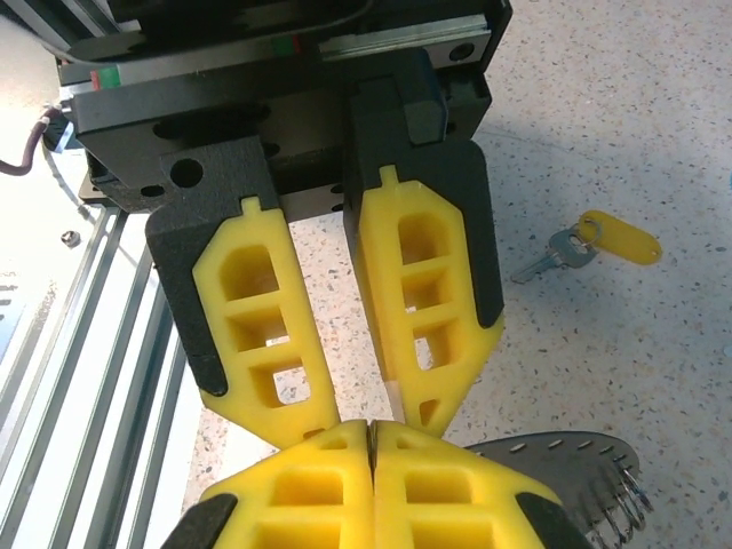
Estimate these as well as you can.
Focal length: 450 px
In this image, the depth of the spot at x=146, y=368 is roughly 0.263 m.
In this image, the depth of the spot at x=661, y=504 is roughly 0.200 m.
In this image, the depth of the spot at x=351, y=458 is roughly 0.074 m.
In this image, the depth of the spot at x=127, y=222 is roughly 0.317 m.
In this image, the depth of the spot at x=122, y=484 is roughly 0.233 m.
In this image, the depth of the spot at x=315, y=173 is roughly 0.123 m.
